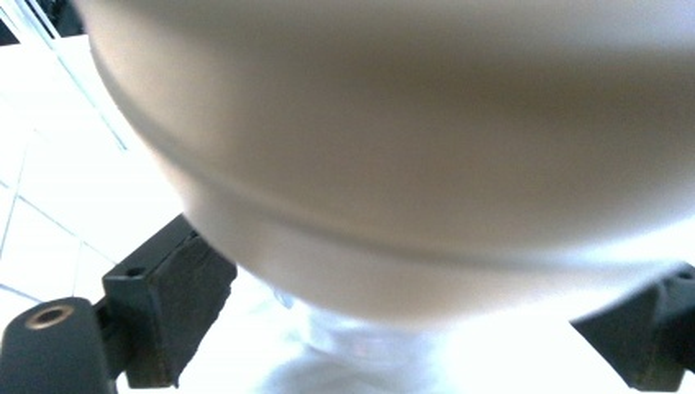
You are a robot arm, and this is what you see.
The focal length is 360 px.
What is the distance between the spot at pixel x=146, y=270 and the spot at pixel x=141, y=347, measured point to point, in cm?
1.5cm

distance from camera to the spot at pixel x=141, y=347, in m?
0.066m

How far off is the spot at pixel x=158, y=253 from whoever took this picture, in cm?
7.0cm

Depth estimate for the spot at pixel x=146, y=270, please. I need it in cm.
6.5cm

